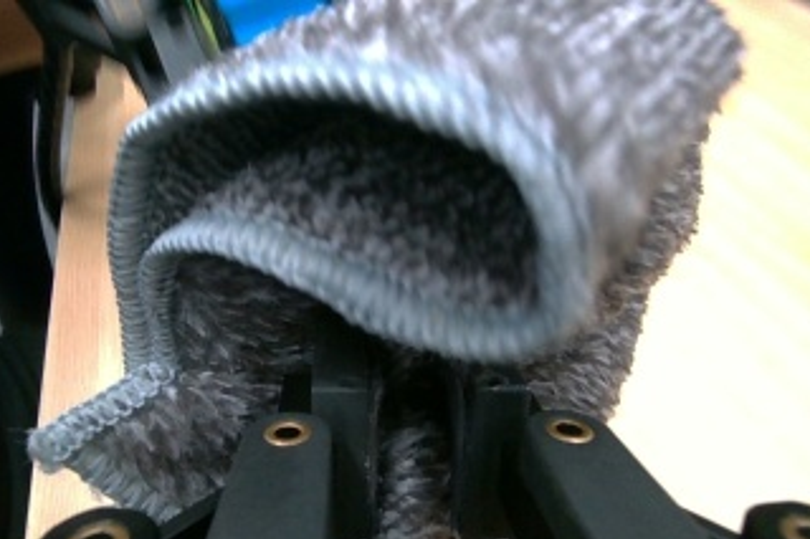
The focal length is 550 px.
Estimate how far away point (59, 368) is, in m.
0.228
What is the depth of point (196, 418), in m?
0.093
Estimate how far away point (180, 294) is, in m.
0.093
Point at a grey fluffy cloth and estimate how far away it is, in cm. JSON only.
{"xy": [416, 170], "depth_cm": 6.7}
